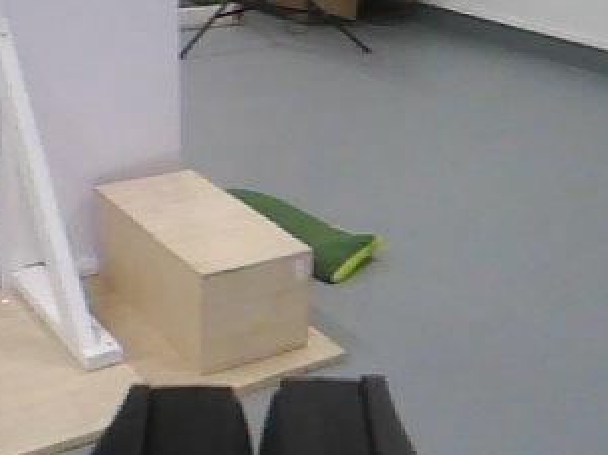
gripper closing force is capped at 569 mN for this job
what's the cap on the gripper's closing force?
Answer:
the closing force is capped at 569 mN.
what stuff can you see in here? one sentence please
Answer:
there's a light wooden box, a white panel with an angled brace, a long green object with a yellow-green end, some dark thin legs in the background, a grey floor and dark gripper fingers.
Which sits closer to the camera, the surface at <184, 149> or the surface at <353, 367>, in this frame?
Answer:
the surface at <353, 367>
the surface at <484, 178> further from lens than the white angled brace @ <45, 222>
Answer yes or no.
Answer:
yes
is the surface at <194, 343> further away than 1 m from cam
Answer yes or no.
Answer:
yes
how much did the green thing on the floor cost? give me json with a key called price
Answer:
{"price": "can't tell from the photo"}
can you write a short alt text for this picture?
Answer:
a robot gripper's view of a pale wooden box beside a white panel, with a green object lying on a grey floor.
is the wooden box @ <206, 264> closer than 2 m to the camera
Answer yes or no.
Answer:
yes
